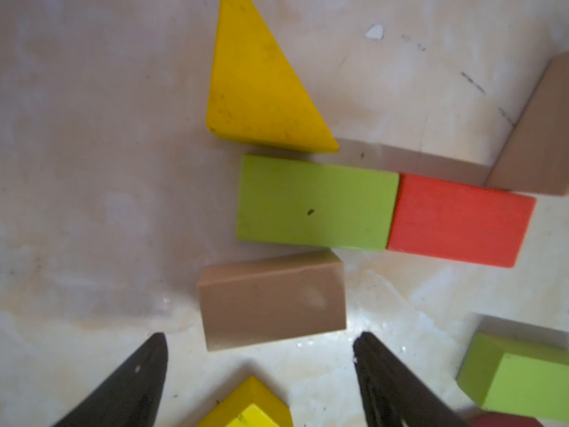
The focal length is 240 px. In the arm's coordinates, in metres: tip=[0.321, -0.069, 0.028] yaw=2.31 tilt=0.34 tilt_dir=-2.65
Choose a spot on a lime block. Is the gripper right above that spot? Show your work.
Lime block: at (315, 203)
Going straight down, the gripper lands at: (260, 339)
Error right in the image ~ 0.021 m
Error up in the image ~ 0.053 m
Image right, in the arm's axes = (cos(yaw), sin(yaw)) = (cos(2.31), sin(2.31)) = (-0.674, 0.739)
Image up, in the arm's axes = (-sin(yaw), cos(yaw)) = (-0.739, -0.674)
Move = error right * image right + error up * image up = 0.021 * (-0.674, 0.739) + 0.053 * (-0.739, -0.674) = (-0.053, -0.020) m
Target = tip + move = (0.321, -0.069) + (-0.053, -0.020) = (0.268, -0.089) m
Length of the move = sqrt((-0.053)**2 + (-0.020)**2) = 0.057 m
Lined up (within 0.02 m)? 0.057 >= 0.02, so no
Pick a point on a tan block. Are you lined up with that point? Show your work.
Tan block: at (270, 299)
Going straight down, the gripper lands at: (260, 339)
Error right in the image ~ 0.004 m
Error up in the image ~ 0.016 m
Image right, in the arm's axes = (cos(yaw), sin(yaw)) = (cos(2.31), sin(2.31)) = (-0.674, 0.739)
Image up, in the arm's axes = (-sin(yaw), cos(yaw)) = (-0.739, -0.674)
Move = error right * image right + error up * image up = 0.004 * (-0.674, 0.739) + 0.016 * (-0.739, -0.674) = (-0.015, -0.008) m
Target = tip + move = (0.321, -0.069) + (-0.015, -0.008) = (0.306, -0.077) m
Length of the move = sqrt((-0.015)**2 + (-0.008)**2) = 0.017 m
Lined up (within 0.02 m)? 0.017 < 0.02, so yes
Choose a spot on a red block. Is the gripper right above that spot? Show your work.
Red block: at (460, 221)
Going straight down, the gripper lands at: (260, 339)
Error right in the image ~ 0.080 m
Error up in the image ~ 0.046 m
Image right, in the arm's axes = (cos(yaw), sin(yaw)) = (cos(2.31), sin(2.31)) = (-0.674, 0.739)
Image up, in the arm's axes = (-sin(yaw), cos(yaw)) = (-0.739, -0.674)
Move = error right * image right + error up * image up = 0.080 * (-0.674, 0.739) + 0.046 * (-0.739, -0.674) = (-0.088, 0.028) m
Target = tip + move = (0.321, -0.069) + (-0.088, 0.028) = (0.233, -0.041) m
Length of the move = sqrt((-0.088)**2 + 0.028**2) = 0.092 m
Lined up (within 0.02 m)? 0.092 >= 0.02, so no
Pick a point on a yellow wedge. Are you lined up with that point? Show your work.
Yellow wedge: at (255, 85)
Going straight down, the gripper lands at: (260, 339)
Error right in the image ~ -0.002 m
Error up in the image ~ 0.087 m
Image right, in the arm's axes = (cos(yaw), sin(yaw)) = (cos(2.31), sin(2.31)) = (-0.674, 0.739)
Image up, in the arm's axes = (-sin(yaw), cos(yaw)) = (-0.739, -0.674)
Move = error right * image right + error up * image up = -0.002 * (-0.674, 0.739) + 0.087 * (-0.739, -0.674) = (-0.063, -0.060) m
Target = tip + move = (0.321, -0.069) + (-0.063, -0.060) = (0.258, -0.129) m
Length of the move = sqrt((-0.063)**2 + (-0.060)**2) = 0.087 m
Lined up (within 0.02 m)? 0.087 >= 0.02, so no
